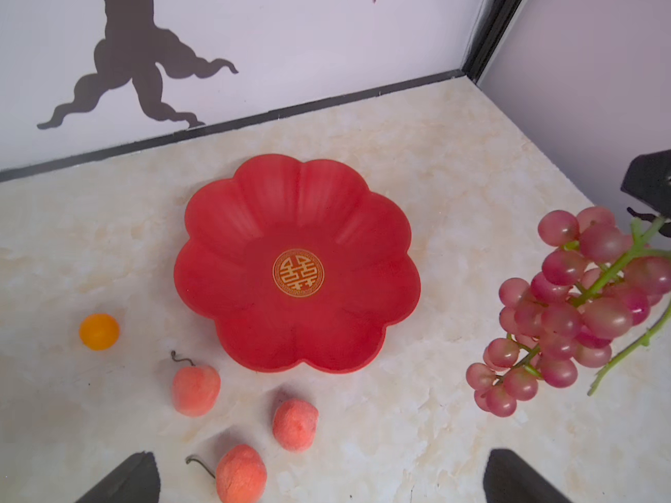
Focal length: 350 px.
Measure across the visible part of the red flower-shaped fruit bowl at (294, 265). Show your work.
True size ~ 24.2 cm
Opposite edges: (176, 262), (414, 265)
Size in the image = sqrt((414 - 176)**2 + (265 - 262)**2) = 238 px
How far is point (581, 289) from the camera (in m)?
0.189
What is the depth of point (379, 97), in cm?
58.8
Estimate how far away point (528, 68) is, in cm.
63.0
